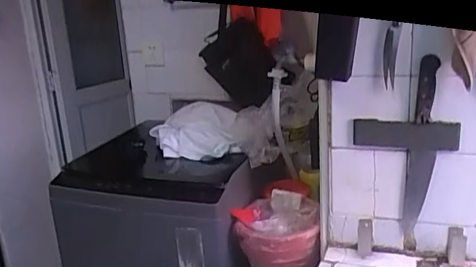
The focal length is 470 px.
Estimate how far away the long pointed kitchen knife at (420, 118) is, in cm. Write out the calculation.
Edges: (430, 53), (410, 231)
True size across the view ≈ 34.6 cm
Size in pixels = √((430 - 410)² + (231 - 53)²) = 179 px
Depth = focal length × true size / size in pixels = 470 × 34.6 / 179 = 90.8 cm
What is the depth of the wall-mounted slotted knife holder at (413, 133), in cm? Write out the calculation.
Edges: (353, 133), (460, 137)
True size across the view ≈ 21.0 cm
Size in pixels = √((460 - 353)² + (137 - 133)²) = 107 px
Depth = focal length × true size / size in pixels = 470 × 21.0 / 107 = 92.2 cm
